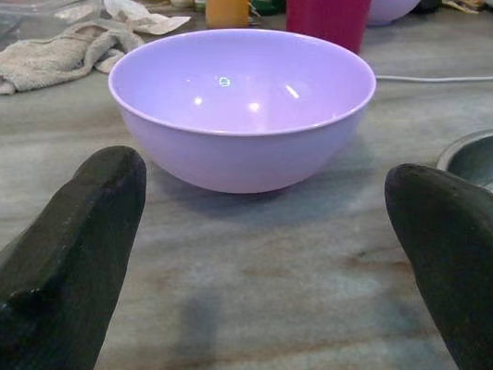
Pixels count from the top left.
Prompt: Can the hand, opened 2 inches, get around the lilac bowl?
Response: no

